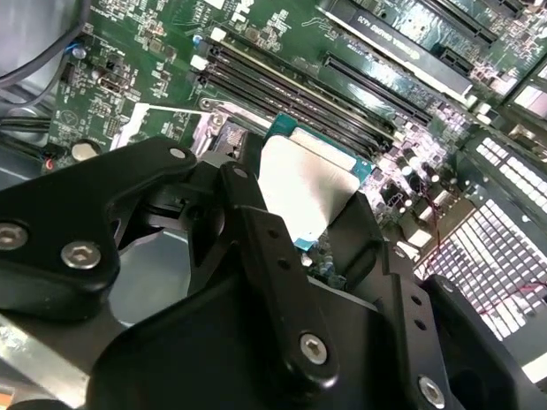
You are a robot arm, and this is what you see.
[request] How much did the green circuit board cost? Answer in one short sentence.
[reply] The photo can't show what the circuit board cost.
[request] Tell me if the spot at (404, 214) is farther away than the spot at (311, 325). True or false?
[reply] true
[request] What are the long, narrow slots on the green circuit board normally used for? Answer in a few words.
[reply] Holding memory modules
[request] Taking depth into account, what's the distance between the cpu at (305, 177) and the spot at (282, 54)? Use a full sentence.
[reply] The cpu at (305, 177) and the spot at (282, 54) sit about 129 mm from each other.
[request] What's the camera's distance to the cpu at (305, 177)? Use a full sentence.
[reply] The camera's distance to the cpu at (305, 177) comes out to 141 mm.
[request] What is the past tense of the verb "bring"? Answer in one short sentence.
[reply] The past tense of "bring" is "brought".
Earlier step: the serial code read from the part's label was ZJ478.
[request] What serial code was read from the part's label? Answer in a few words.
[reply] It was ZJ478.
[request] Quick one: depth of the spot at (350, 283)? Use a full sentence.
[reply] In this image, the depth of the spot at (350, 283) is roughly 125 mm.
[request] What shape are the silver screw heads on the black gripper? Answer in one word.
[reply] Round
